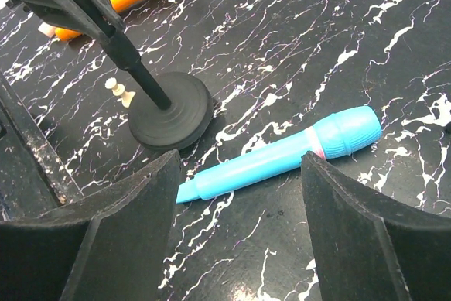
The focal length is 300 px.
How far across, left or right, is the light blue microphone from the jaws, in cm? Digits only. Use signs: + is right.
10.4
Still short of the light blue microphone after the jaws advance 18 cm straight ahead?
no
